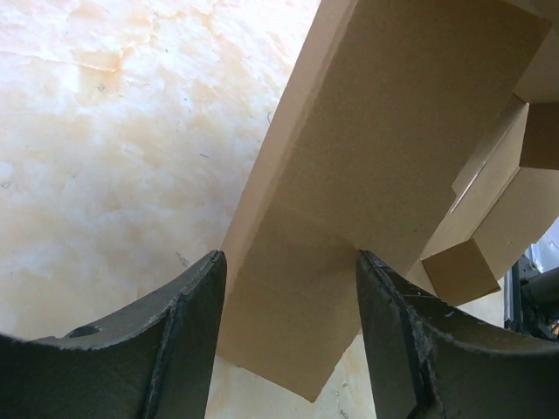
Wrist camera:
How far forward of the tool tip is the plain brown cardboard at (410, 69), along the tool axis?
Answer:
1.5 in.
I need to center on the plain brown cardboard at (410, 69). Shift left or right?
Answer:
Right.
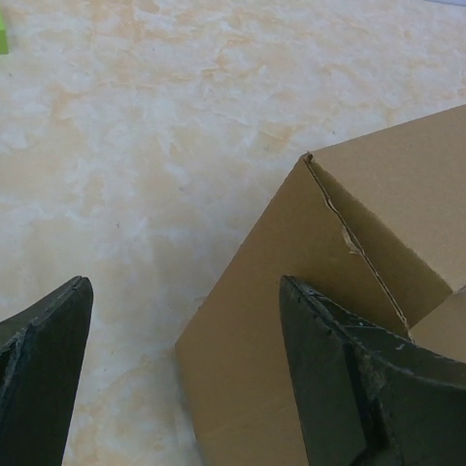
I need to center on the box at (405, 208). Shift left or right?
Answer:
Right.
